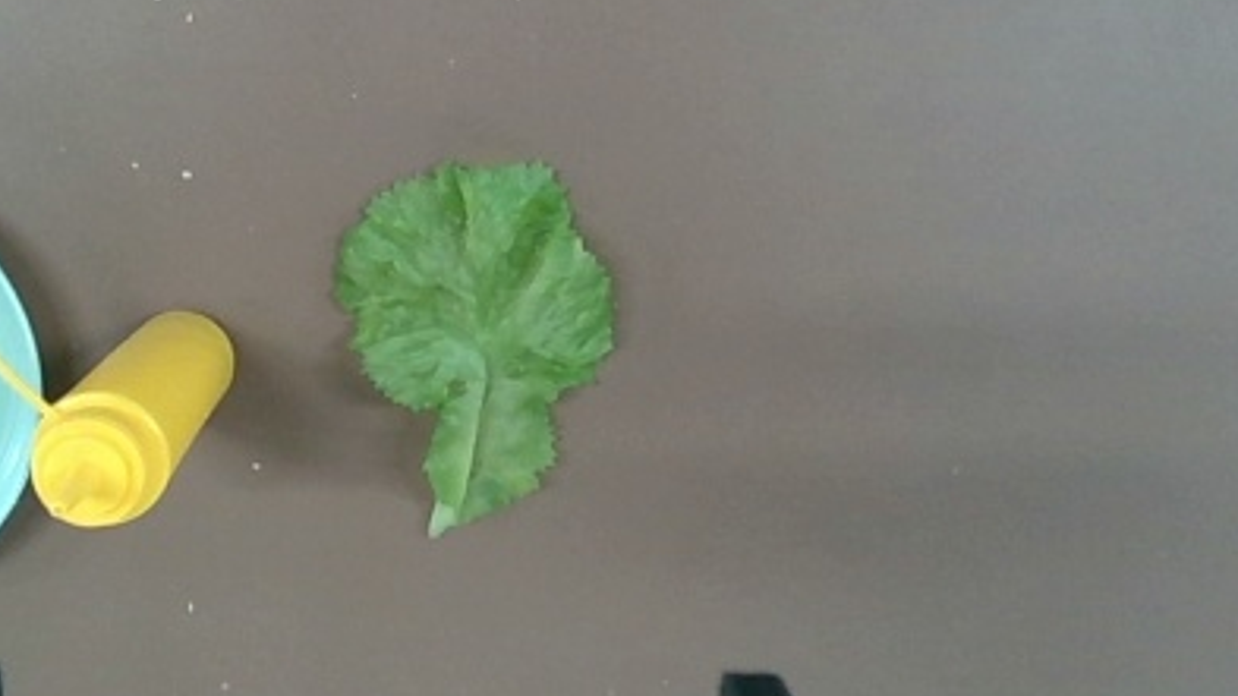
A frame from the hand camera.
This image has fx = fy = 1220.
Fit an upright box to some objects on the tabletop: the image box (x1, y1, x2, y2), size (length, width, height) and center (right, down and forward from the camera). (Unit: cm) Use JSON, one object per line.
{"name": "yellow squeeze bottle", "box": [32, 312, 233, 526], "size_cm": [4.6, 4.3, 15.7], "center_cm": [-17.7, 1.9, 45.5]}
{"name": "green leaf", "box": [334, 164, 614, 535], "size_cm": [15.1, 11.0, 2.4], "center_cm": [-5.7, -0.4, 53.5]}

